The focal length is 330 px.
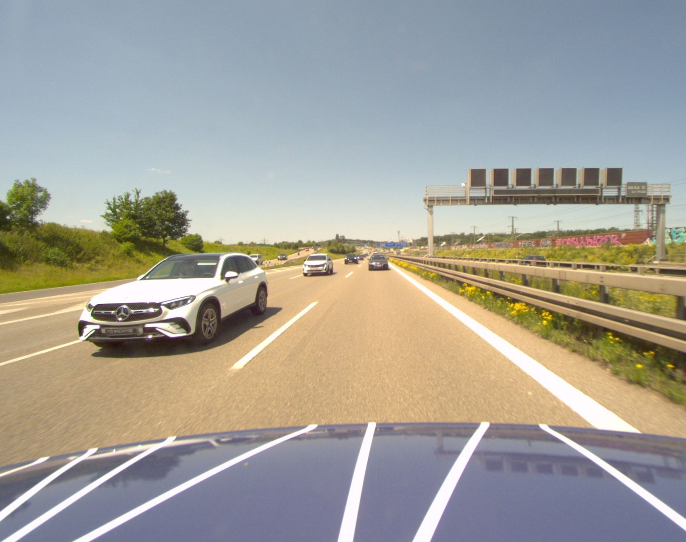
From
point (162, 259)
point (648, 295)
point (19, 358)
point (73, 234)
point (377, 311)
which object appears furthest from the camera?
point (162, 259)

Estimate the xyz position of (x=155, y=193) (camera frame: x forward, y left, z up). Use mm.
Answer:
(47413, 25108, 10569)

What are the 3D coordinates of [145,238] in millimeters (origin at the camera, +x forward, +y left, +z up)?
(48655, 26922, 4546)

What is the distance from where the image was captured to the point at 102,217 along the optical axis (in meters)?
44.1

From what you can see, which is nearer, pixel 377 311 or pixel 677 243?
pixel 377 311

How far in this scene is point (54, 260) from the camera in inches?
1155

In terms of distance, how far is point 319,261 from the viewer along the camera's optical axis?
81.8 feet

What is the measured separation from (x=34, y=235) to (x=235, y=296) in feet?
115

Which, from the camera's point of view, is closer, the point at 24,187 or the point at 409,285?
the point at 409,285

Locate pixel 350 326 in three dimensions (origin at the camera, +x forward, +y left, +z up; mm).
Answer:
(7718, -207, -1272)

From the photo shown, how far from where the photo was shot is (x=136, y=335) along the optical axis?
5623 mm

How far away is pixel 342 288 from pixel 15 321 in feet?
35.6

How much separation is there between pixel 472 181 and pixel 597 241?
135ft

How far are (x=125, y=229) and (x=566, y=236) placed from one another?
237 feet

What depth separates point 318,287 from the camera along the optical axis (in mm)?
16774

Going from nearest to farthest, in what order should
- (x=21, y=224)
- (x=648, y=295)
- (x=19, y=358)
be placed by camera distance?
(x=648, y=295)
(x=19, y=358)
(x=21, y=224)

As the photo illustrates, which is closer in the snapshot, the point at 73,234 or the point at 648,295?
the point at 648,295

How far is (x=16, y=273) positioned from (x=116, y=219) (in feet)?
73.8

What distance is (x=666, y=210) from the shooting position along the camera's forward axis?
26015 mm

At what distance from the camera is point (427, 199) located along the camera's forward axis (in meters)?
27.9

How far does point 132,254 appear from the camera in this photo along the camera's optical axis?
1542 inches

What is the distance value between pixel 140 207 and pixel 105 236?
9.70 metres

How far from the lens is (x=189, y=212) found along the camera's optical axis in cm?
5059
